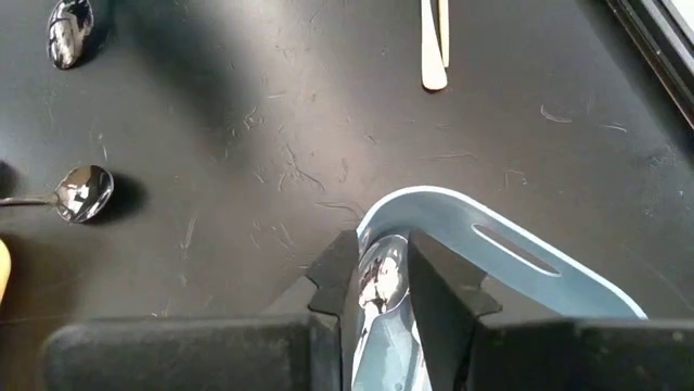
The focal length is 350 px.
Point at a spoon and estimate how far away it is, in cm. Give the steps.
Position in the image: (71, 20)
Edge pixels: (48, 34), (88, 34)
Apparent size = 88 - 48 = 40 px
Real size: about 2.9 cm
Depth = focal length * real size / apparent size = 350 * 2.9 / 40 = 25.4 cm
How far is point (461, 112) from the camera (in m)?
0.26
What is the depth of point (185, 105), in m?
0.26
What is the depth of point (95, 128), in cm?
25.3
